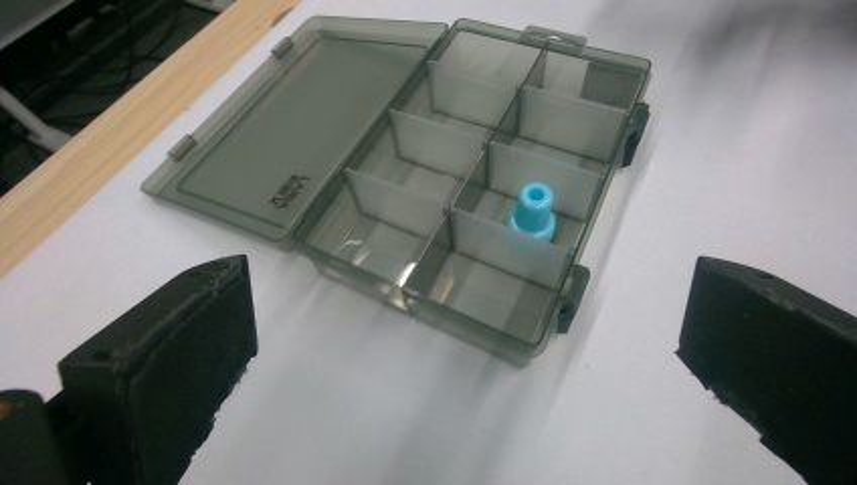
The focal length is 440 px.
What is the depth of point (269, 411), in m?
0.22
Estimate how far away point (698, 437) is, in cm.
19.8
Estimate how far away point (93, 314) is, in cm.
25.5
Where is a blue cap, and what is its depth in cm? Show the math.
Pixel: (532, 211)
Opposite edges: (512, 211), (552, 211)
Size in pixels = 552 - 512 = 40 px
True size ≈ 2.0 cm
Depth = focal length · true size / size in pixels = 440 · 2.0 / 40 = 22.0 cm
